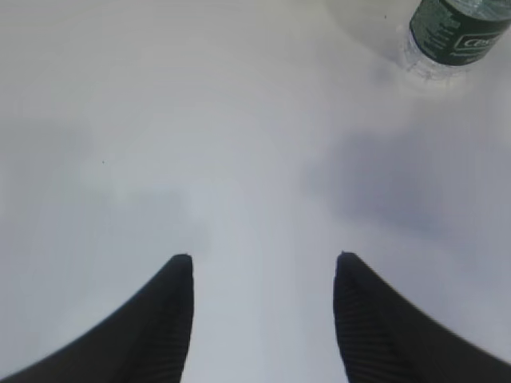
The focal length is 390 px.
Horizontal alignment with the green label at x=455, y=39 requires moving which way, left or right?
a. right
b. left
a
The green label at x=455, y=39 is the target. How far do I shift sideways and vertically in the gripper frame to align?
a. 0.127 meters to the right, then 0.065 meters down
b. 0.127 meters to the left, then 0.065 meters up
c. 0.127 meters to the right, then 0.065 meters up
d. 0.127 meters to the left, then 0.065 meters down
c
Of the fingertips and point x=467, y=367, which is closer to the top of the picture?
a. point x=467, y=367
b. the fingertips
b
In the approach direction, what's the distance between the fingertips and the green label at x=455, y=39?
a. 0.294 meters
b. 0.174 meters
b
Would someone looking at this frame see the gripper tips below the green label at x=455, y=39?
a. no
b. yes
b
